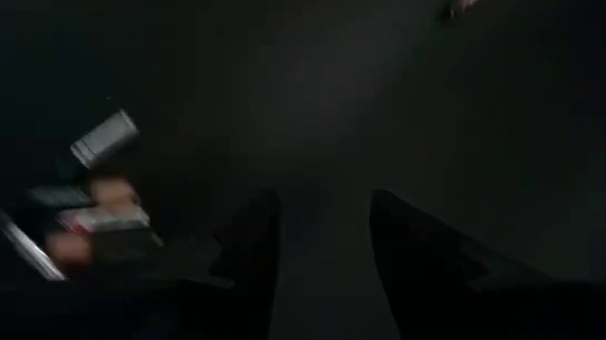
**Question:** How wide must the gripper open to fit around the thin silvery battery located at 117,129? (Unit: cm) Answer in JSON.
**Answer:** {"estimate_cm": 1.5}

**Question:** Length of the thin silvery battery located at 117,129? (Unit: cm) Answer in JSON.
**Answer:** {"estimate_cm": 3.5}

